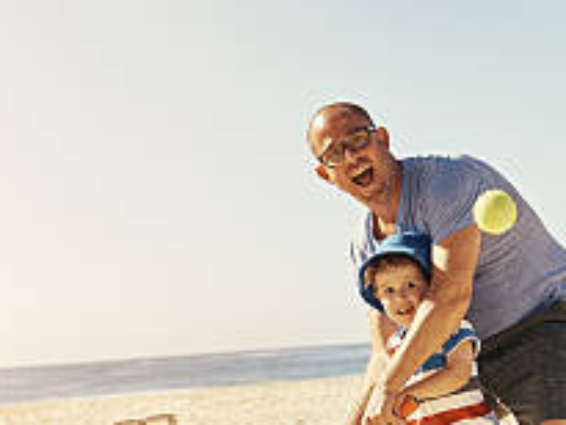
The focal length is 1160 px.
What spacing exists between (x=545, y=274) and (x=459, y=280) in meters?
0.38

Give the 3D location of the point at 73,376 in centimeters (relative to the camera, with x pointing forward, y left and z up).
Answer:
(5496, 986, -779)

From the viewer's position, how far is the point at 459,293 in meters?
3.63

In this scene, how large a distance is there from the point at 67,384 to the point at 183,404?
2770 cm

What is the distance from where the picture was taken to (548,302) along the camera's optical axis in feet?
12.5

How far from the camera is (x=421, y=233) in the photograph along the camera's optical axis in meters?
3.81

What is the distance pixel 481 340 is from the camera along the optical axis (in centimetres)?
391

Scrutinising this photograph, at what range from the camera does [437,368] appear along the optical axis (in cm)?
370

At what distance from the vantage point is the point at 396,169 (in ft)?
12.8

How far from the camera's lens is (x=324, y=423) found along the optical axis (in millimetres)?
12226

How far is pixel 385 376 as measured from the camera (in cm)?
364

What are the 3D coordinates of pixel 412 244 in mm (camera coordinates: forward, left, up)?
(3794, -426, -106)

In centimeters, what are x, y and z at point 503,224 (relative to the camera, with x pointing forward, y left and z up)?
(361, -69, -4)

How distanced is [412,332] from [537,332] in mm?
481

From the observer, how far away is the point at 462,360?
12.1 feet
